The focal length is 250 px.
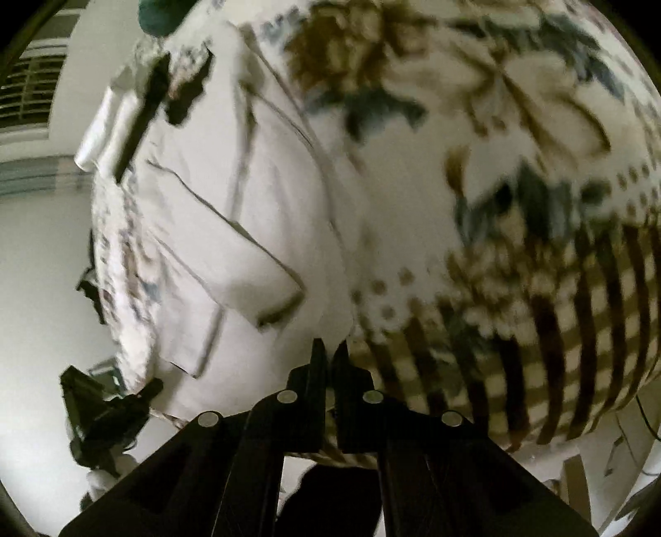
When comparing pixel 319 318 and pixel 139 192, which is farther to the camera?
pixel 139 192

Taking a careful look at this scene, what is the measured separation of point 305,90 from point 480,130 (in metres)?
0.150

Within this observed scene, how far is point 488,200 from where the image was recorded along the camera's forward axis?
123 millimetres

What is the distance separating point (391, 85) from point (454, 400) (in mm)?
232

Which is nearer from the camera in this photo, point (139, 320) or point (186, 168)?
point (186, 168)

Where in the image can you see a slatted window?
[32,91]

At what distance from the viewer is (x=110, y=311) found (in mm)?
682

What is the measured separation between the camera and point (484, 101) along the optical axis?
0.110 meters

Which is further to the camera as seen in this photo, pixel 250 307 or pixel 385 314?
pixel 250 307

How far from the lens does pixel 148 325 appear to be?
44.5 cm

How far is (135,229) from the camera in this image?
1.401 feet

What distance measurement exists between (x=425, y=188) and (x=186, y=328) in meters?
0.338

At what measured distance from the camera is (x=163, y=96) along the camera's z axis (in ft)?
1.132

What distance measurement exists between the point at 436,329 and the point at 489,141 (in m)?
0.126

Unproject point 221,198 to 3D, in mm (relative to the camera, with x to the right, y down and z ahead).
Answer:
(-113, -86, 248)

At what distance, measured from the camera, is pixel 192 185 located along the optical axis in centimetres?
27.9

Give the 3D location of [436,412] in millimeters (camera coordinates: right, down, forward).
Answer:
(82, 100, 155)

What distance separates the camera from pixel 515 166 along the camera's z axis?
10.9cm
